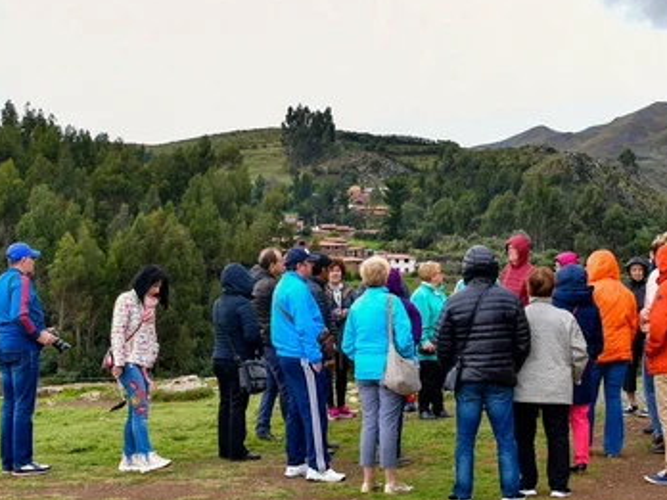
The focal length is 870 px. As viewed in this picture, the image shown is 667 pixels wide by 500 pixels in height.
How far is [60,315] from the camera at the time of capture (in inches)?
2333

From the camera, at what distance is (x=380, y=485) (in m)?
9.23

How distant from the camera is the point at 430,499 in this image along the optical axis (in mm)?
8533

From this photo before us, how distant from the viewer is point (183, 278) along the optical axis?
2433 inches

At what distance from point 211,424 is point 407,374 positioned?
6031mm

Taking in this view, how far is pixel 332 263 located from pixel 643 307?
4521 millimetres

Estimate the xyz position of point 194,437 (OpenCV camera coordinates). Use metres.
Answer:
(-1.97, 2.68, 12.58)

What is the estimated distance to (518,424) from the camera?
863 centimetres

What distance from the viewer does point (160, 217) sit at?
68089 millimetres

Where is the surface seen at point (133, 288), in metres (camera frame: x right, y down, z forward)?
(-2.30, 0.44, 10.21)

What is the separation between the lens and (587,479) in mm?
9163

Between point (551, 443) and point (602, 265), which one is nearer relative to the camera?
point (551, 443)

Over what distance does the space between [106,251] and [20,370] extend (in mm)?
57502

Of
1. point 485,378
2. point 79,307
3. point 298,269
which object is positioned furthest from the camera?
point 79,307

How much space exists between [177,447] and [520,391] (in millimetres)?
5430

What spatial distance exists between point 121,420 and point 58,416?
199cm

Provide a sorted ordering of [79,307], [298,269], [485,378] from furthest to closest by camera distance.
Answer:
[79,307] → [298,269] → [485,378]

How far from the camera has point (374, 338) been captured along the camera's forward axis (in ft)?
28.6

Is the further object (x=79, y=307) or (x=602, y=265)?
(x=79, y=307)

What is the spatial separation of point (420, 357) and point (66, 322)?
52128mm

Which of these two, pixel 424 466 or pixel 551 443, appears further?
pixel 424 466

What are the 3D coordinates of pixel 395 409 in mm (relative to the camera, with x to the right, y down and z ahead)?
(626, 1592, 8699)

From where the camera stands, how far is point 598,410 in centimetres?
1367
